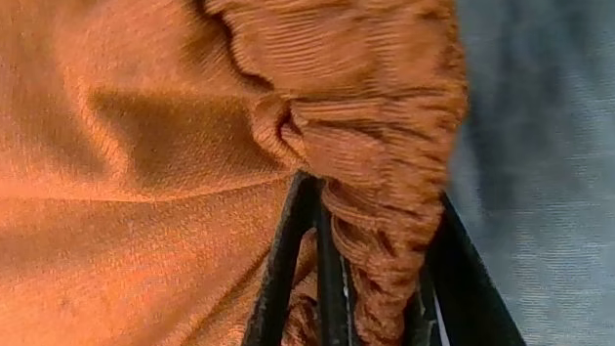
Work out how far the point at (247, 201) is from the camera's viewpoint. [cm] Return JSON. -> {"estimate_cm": 12.9}
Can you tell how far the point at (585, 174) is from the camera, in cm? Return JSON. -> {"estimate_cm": 9.7}
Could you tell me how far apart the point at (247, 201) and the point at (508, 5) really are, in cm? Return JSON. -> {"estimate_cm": 6.3}
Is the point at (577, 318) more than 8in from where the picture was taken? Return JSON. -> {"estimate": false}
